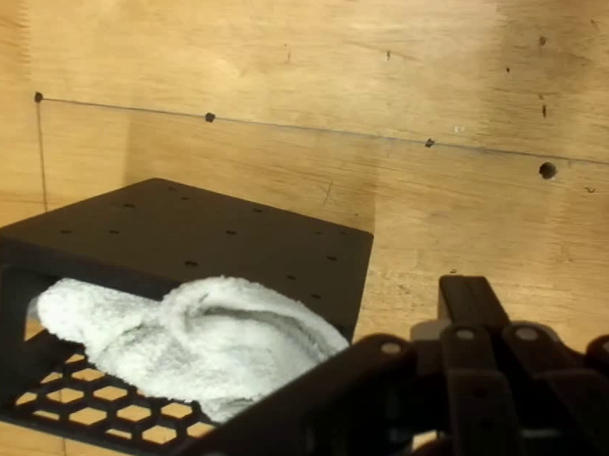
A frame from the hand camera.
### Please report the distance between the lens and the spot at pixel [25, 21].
Somewhere near 32.5cm.

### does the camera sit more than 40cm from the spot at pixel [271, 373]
no

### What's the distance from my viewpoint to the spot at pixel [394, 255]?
Looks like 31.9cm.

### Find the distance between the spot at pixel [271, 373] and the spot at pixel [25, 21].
Roughly 25.9cm in a straight line.

